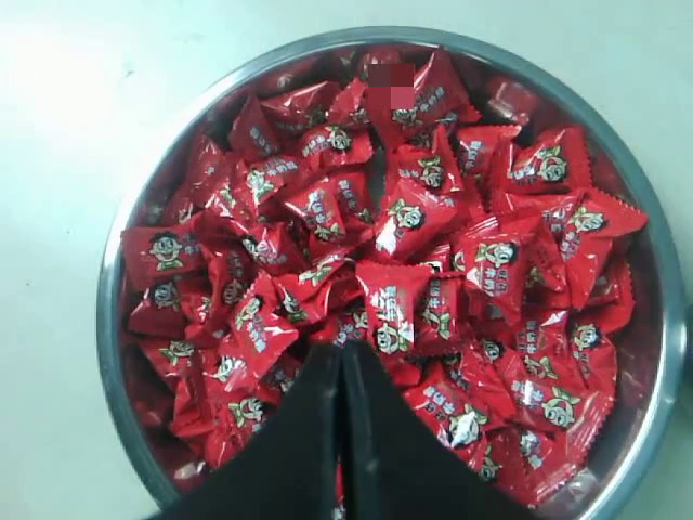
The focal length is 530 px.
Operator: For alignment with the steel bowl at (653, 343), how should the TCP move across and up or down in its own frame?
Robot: 12.0 centimeters to the right / 3.9 centimeters down.
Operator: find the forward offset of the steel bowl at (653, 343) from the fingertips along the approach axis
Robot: 7.6 centimeters.
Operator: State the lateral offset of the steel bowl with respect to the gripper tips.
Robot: 12.0 centimeters to the right.
